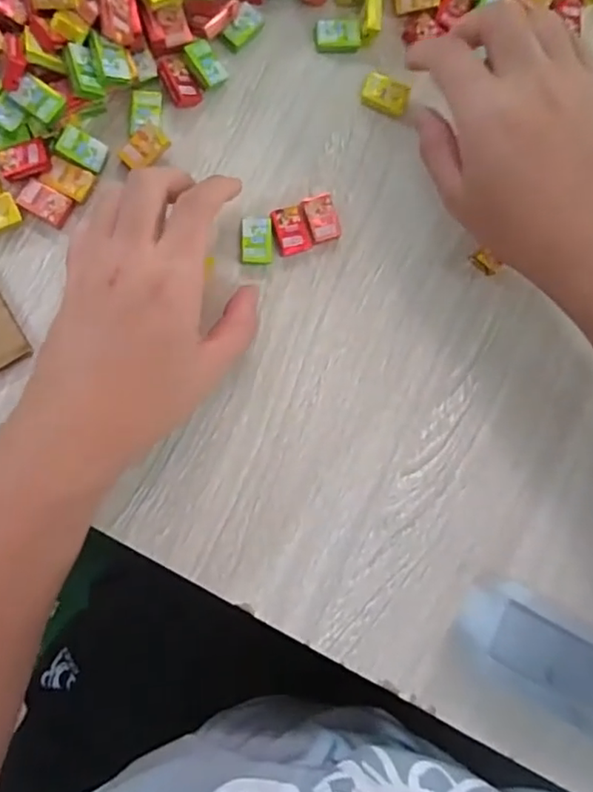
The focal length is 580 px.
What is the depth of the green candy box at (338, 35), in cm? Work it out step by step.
Edges: (313, 35), (361, 35)
Real size: about 2.9 cm
Apparent size = 361 - 313 = 48 px
Distance = focal length * real size / apparent size = 580 * 2.9 / 48 = 35.0 cm
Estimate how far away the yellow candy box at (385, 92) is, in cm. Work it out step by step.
Edges: (362, 85), (408, 105)
Real size: about 3.0 cm
Apparent size = sqrt((408 - 362)^2 + (105 - 85)^2) = 50 px
Distance = focal length * real size / apparent size = 580 * 3.0 / 50 = 34.8 cm
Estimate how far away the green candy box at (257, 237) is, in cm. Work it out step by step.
Edges: (256, 216), (256, 265)
Real size: about 2.7 cm
Apparent size = 265 - 216 = 49 px
Distance = focal length * real size / apparent size = 580 * 2.7 / 49 = 32.0 cm
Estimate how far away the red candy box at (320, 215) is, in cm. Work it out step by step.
Edges: (314, 195), (330, 241)
Real size: about 2.8 cm
Apparent size = sqrt((330 - 314)^2 + (241 - 195)^2) = 49 px
Distance = focal length * real size / apparent size = 580 * 2.8 / 49 = 33.1 cm
